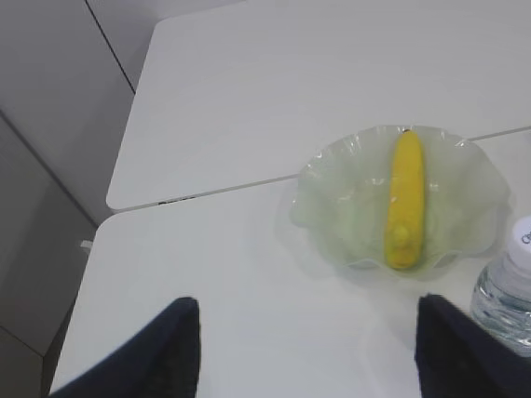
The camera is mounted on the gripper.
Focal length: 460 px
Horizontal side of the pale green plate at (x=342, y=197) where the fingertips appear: left
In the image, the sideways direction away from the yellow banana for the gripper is left.
